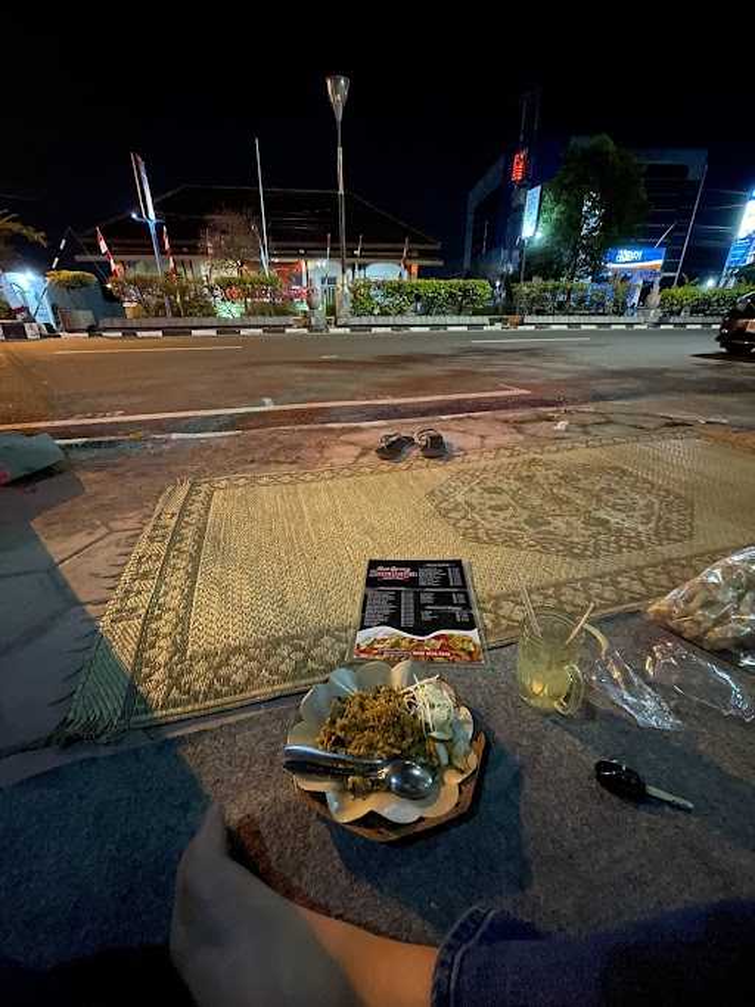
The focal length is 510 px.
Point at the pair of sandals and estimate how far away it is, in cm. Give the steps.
Position in the image: (406, 443)
Edge pixels: (375, 448), (444, 443)
Size in pixels = sqrt((444 - 375)^2 + (448 - 443)^2) = 69 px
Actual size ≈ 22.0 cm
Distance = focal length * actual size / size in pixels = 510 * 22.0 / 69 = 162.6 cm
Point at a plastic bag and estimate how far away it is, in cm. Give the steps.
Position in the image: (628, 693)
Edge pixels: (592, 665), (677, 730)
Size in pixels = sqrt((677 - 592)^2 + (730 - 665)^2) = 107 px
Actual size ≈ 15.4 cm
Distance = focal length * actual size / size in pixels = 510 * 15.4 / 107 = 73.4 cm
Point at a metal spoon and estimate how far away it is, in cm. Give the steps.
Position in the image: (369, 768)
Edge pixels: (283, 754), (437, 783)
Size in pixels = sqrt((437 - 283)^2 + (783 - 754)^2) = 157 px
Actual size ≈ 16.9 cm
Distance = focal length * actual size / size in pixels = 510 * 16.9 / 157 = 54.9 cm
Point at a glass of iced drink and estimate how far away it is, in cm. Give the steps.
Position in the image: (552, 662)
Edge pixels: (552, 609), (553, 712)
Size in pixels = sqrt((553 - 552)^2 + (712 - 609)^2) = 103 px
Actual size ≈ 14.2 cm
Distance = focal length * actual size / size in pixels = 510 * 14.2 / 103 = 70.3 cm
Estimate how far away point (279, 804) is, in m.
0.60
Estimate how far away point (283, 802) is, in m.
0.60
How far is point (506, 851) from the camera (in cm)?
56.2
